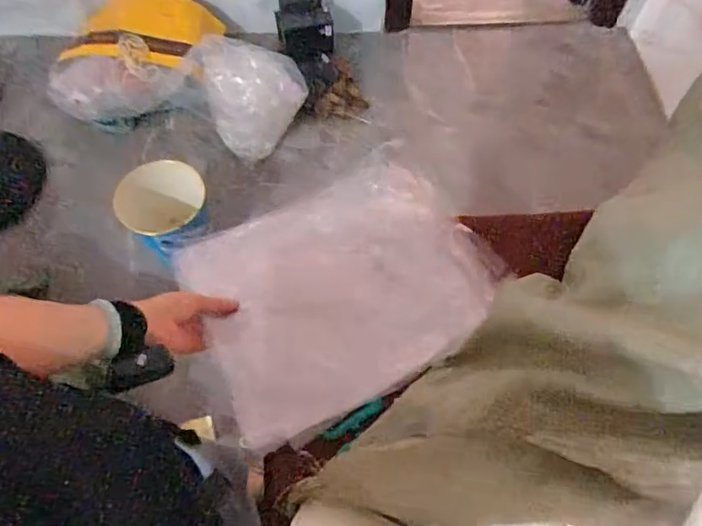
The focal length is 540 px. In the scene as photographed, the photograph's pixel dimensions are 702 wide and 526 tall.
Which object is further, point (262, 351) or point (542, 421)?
point (262, 351)

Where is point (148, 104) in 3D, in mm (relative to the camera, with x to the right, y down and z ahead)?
(-668, -520, 1765)

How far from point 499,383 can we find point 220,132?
1450mm

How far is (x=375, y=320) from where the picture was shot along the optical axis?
0.73 meters

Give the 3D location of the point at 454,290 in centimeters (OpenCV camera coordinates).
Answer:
(13.8, 3.7, 71.8)

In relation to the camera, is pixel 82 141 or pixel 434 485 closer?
pixel 434 485

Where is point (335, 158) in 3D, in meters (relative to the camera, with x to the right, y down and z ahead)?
(-0.055, -0.365, 1.882)

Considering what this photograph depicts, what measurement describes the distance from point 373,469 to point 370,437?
42 mm

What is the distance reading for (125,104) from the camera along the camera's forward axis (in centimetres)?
177.6

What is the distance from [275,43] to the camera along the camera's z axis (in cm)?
200.4

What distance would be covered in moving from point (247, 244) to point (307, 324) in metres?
0.14

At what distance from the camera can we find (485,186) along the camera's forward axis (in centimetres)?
239.0

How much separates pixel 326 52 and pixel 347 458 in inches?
63.82

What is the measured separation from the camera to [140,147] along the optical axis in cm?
186.5

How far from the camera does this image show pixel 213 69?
161.0 centimetres

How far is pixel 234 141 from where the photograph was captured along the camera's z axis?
1.80 m

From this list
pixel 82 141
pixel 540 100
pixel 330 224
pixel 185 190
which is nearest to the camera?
pixel 330 224

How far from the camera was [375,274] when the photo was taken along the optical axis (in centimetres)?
75.2

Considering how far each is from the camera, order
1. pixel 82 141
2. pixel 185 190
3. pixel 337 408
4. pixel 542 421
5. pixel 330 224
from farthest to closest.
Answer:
pixel 82 141 > pixel 185 190 > pixel 330 224 > pixel 337 408 > pixel 542 421

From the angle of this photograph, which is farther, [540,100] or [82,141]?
[540,100]

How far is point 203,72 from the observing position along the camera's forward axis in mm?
1634

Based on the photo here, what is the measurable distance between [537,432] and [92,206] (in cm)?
184.0

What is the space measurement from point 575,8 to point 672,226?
1.97 m
